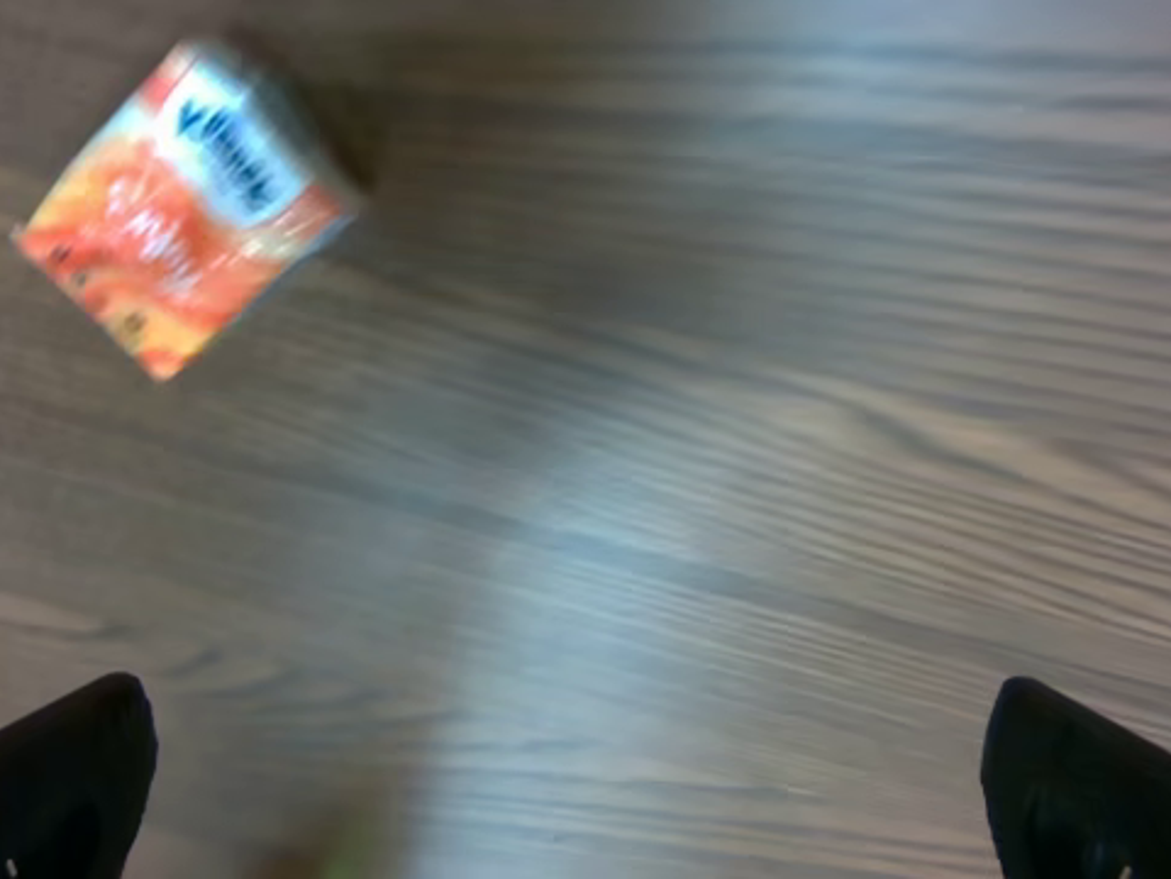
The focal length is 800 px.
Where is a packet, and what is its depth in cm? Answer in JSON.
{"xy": [198, 196], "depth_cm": 19.3}
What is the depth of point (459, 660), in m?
0.290
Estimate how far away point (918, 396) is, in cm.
22.7
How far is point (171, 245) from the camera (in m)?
0.199
